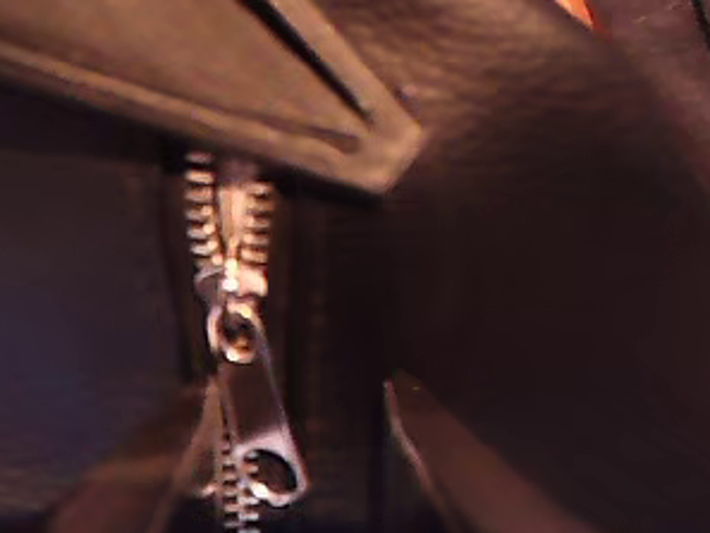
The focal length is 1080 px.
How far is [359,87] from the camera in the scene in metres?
0.110

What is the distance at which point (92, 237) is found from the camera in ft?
0.379

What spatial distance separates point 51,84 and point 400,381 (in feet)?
0.169

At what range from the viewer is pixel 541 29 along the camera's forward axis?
0.116 metres

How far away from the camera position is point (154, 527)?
0.315 ft

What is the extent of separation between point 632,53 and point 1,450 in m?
0.243

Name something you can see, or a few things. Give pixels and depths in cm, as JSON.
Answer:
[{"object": "zipper", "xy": [233, 252], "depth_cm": 11.4}]

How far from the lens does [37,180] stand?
115 mm

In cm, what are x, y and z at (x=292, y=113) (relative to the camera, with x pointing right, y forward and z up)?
(-0.6, 10.9, 1.6)

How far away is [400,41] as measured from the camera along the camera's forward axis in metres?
0.112

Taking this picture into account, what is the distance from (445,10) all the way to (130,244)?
0.042 metres

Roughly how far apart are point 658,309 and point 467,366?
2.3cm

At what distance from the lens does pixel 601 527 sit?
5.04 inches

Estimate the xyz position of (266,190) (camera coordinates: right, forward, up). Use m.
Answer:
(-0.009, 0.113, 0.008)

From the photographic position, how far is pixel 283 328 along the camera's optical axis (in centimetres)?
11.6
